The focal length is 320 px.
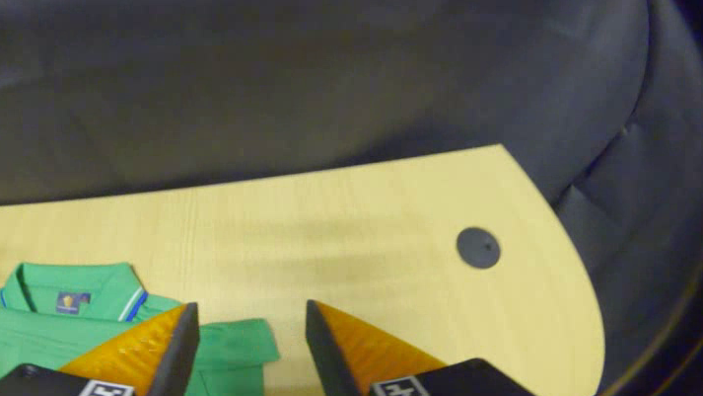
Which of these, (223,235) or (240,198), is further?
(240,198)

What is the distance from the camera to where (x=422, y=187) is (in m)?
0.373

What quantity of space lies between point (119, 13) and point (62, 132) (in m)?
0.159

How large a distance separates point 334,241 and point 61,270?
282 millimetres

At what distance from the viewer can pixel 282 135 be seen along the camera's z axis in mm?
314

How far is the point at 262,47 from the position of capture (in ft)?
0.740

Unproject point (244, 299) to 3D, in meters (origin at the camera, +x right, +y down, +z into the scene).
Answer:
(-0.086, 0.101, 0.250)

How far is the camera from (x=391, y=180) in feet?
1.232

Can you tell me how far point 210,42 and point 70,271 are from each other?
0.927 ft

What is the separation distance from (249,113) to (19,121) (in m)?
0.250

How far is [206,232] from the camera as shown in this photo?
0.291m

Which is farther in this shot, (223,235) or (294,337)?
(223,235)

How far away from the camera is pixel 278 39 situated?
0.225 metres

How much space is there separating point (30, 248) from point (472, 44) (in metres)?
0.558

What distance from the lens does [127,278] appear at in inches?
8.87

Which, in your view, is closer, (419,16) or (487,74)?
(419,16)

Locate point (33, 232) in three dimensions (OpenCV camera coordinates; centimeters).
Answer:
(-36.3, 6.0, 23.2)

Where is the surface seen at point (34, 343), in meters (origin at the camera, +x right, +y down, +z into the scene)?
(-0.265, 0.170, 0.150)

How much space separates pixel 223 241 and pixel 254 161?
0.348 ft

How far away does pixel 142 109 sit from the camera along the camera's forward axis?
0.231m

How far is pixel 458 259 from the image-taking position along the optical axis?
0.310 m
